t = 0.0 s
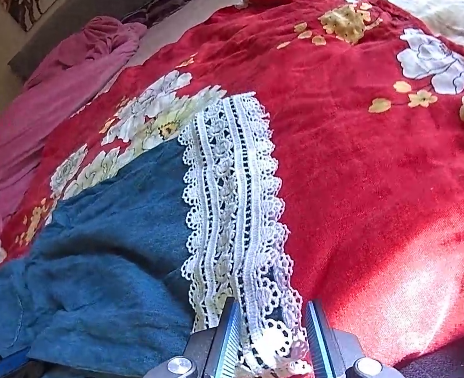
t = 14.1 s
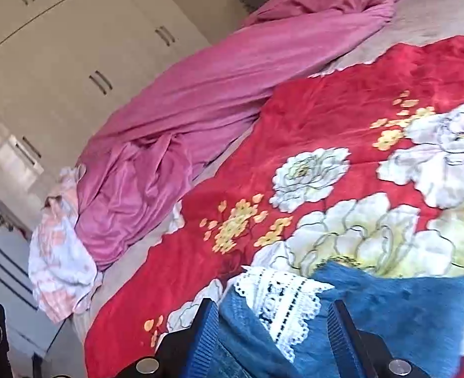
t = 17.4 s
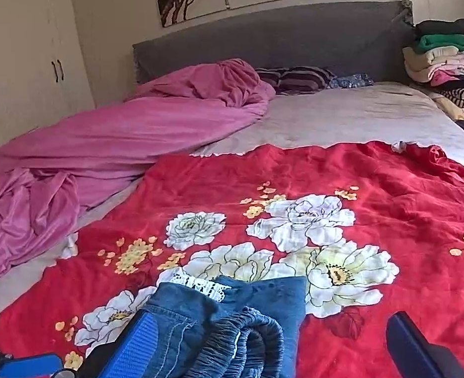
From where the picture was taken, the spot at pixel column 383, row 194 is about 51 centimeters away.
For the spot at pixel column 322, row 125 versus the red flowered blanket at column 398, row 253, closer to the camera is the red flowered blanket at column 398, row 253.
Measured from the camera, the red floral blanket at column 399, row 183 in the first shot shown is 15 centimeters away.
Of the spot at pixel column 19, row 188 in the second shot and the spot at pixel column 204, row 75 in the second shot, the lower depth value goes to the spot at pixel column 204, row 75 in the second shot.
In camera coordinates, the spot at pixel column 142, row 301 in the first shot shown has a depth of 19 centimeters.
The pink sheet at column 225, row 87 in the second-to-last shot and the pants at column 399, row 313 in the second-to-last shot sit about 70 centimeters from each other.
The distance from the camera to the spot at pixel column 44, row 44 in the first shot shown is 190 centimeters.
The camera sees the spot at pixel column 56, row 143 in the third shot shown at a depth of 78 centimeters.
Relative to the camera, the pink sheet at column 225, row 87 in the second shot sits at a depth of 76 centimeters.
